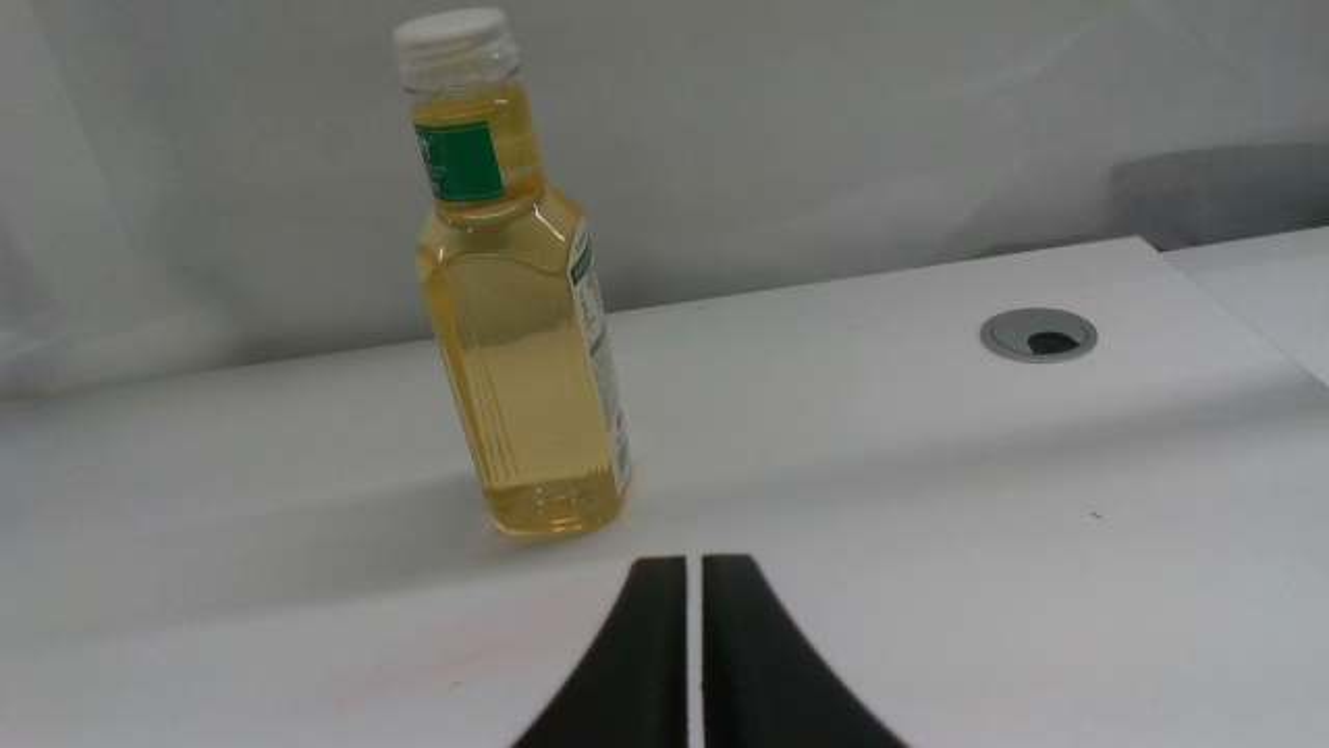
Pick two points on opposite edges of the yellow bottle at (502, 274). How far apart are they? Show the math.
Real span ≈ 6.1 cm
Edges: (424, 290), (591, 257)
Span in the image = √((591 - 424)² + (290 - 257)²) = 170 px
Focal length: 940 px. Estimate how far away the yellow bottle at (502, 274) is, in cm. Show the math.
Depth = focal length · real span / span in the image = 940 · 6.1 / 170 = 33.7 cm
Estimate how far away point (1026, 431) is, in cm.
41.4
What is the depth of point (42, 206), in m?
0.524
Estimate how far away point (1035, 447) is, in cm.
40.3
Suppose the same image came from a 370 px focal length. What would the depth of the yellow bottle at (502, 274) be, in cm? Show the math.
Depth = focal length · real span / span in the image = 370 · 6.1 / 170 = 13.3 cm
